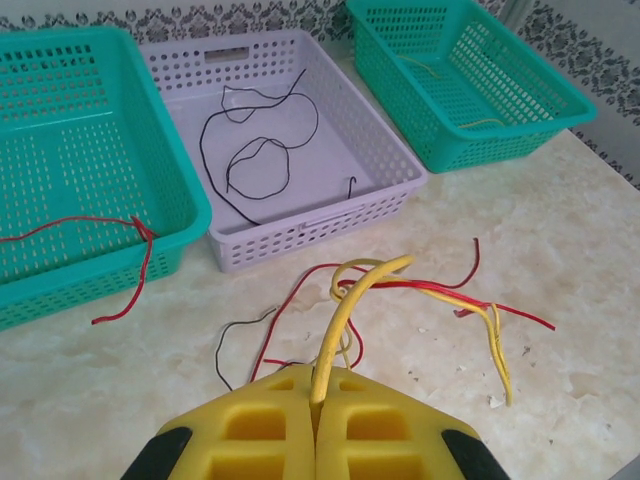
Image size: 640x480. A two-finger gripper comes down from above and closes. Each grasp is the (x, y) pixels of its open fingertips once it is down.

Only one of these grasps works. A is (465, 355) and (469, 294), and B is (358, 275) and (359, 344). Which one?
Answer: A

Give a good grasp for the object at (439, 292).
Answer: [[471, 298], [473, 350]]

